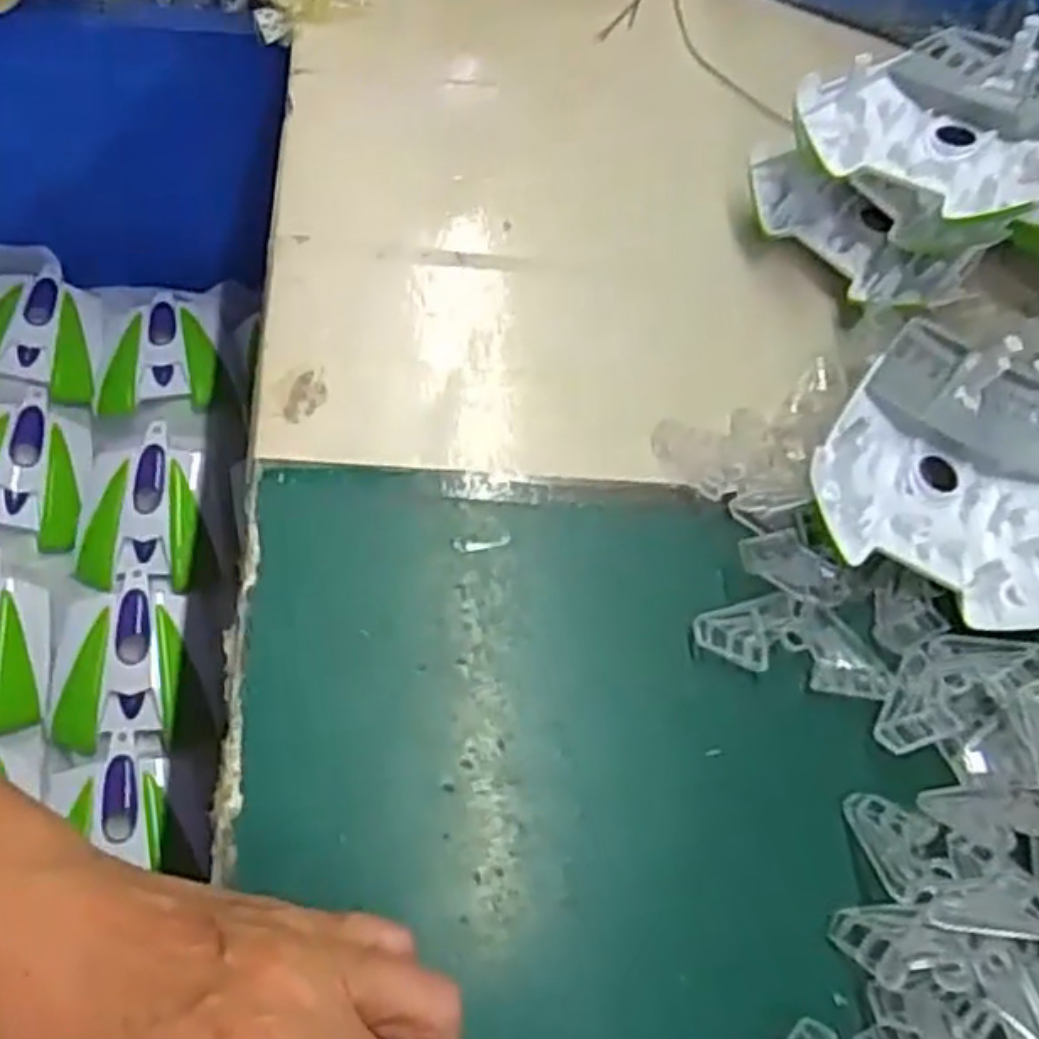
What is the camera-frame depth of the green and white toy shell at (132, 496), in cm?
65.5
